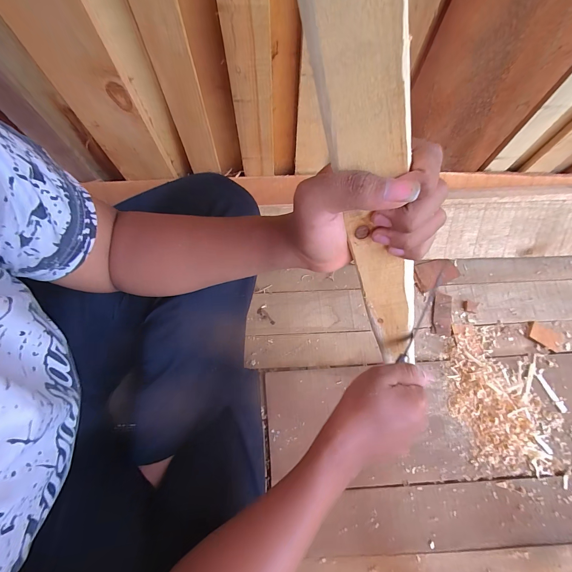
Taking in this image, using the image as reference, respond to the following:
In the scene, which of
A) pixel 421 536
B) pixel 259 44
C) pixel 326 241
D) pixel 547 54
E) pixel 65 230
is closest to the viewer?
pixel 326 241

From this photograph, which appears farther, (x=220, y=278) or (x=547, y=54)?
(x=547, y=54)

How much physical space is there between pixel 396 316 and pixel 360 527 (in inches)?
15.74

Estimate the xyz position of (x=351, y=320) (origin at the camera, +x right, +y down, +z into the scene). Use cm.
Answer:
(13.2, 7.0, 57.4)

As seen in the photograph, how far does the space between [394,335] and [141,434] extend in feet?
1.230

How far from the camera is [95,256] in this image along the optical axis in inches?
12.28

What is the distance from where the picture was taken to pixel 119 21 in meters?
0.322

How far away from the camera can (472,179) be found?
572 millimetres

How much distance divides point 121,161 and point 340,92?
47.4 cm

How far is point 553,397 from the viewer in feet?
1.738

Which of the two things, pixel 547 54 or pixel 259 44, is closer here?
pixel 259 44

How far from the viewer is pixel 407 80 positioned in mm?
138

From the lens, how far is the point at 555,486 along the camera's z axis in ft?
1.590

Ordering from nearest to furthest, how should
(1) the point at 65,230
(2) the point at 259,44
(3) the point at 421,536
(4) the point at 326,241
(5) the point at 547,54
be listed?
(4) the point at 326,241 < (1) the point at 65,230 < (2) the point at 259,44 < (5) the point at 547,54 < (3) the point at 421,536

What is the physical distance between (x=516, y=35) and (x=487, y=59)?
0.103ft

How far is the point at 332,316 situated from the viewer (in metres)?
0.578

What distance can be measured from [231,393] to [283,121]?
0.429 metres

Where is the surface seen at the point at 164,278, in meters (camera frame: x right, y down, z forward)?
(-0.132, -0.008, 0.312)

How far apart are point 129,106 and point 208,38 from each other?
5.60 inches

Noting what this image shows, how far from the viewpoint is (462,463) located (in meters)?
0.495

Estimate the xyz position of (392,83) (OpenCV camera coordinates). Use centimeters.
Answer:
(5.2, -9.8, 13.9)

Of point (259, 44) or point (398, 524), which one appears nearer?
point (259, 44)

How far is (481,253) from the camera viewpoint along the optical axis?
0.600 meters
